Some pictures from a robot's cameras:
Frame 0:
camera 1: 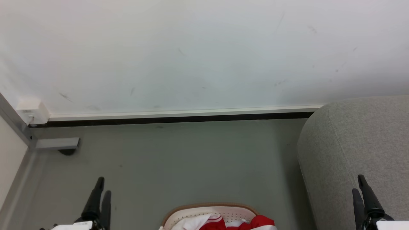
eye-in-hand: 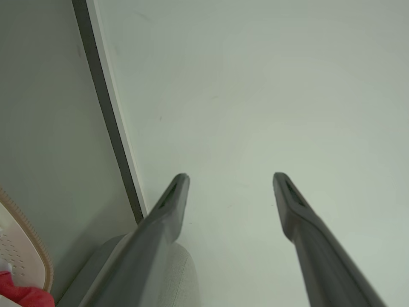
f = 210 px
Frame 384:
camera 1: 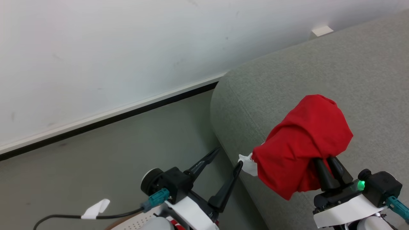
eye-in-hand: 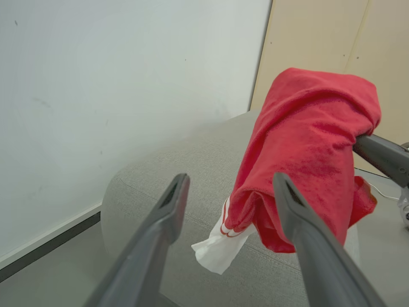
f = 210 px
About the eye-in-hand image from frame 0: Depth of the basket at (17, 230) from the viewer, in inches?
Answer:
13.6 in
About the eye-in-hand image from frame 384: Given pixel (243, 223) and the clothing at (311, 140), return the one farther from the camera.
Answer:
pixel (243, 223)
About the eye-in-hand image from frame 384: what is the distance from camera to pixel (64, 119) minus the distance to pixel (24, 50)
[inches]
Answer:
4.4 in
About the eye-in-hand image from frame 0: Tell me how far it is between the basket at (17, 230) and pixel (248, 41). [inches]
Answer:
24.3 in
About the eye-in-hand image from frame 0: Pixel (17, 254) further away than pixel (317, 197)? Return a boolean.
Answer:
false
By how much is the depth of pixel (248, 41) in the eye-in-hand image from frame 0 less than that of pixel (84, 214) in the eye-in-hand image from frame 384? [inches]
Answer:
7.1 in
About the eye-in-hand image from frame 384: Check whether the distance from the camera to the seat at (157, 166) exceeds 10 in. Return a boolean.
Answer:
true
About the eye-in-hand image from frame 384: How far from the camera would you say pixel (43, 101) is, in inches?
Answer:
20.8 in
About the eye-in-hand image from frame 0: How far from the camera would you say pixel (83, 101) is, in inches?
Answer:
25.6 in
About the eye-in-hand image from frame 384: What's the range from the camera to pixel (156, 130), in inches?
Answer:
35.4 in
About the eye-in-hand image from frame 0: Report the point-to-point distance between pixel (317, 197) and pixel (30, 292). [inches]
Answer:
31.8 in
